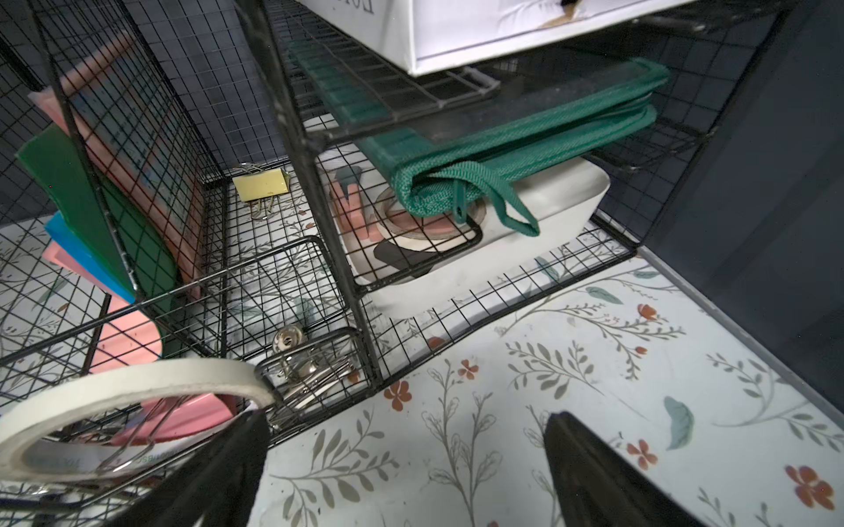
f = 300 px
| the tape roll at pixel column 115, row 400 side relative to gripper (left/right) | left |
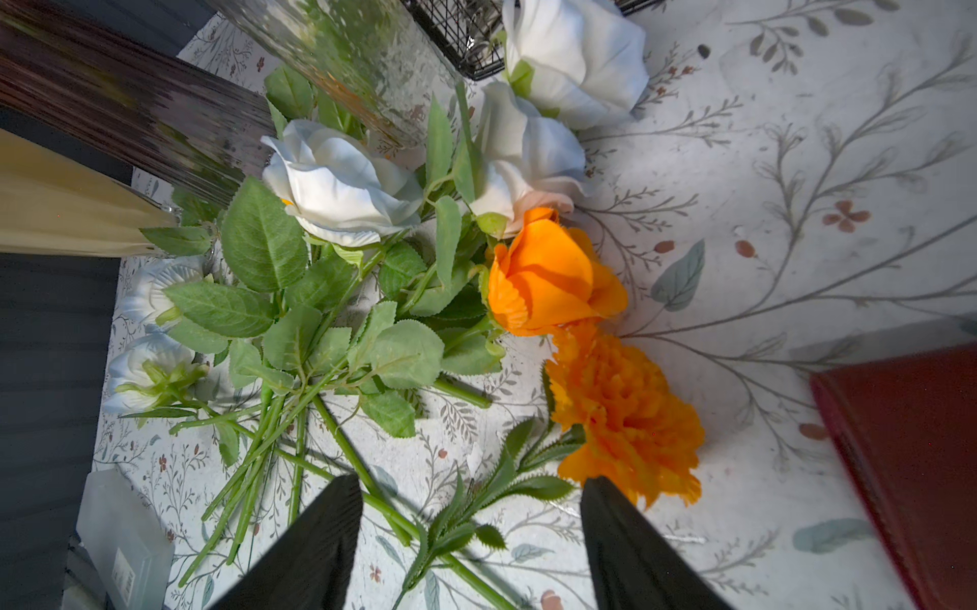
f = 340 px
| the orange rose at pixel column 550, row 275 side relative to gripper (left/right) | right |
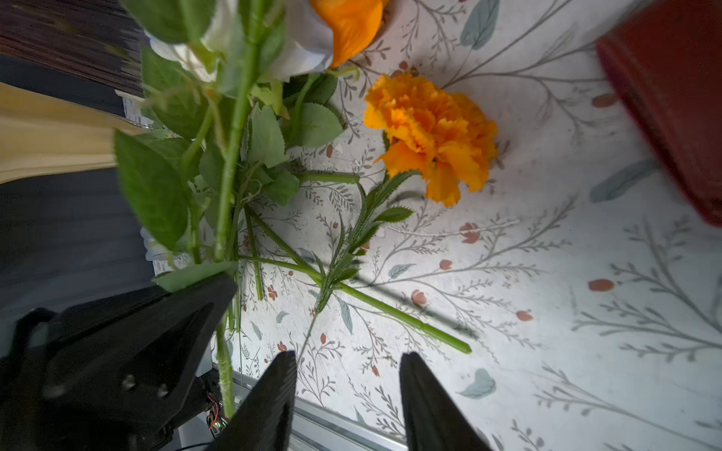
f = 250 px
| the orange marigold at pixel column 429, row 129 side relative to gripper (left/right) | right |
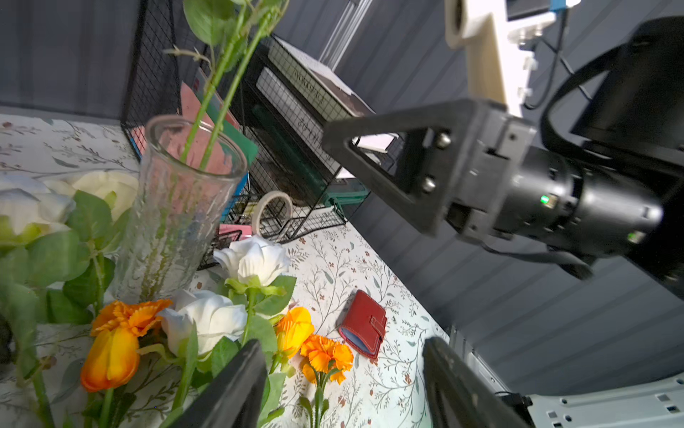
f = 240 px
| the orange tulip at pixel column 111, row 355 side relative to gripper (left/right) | left |
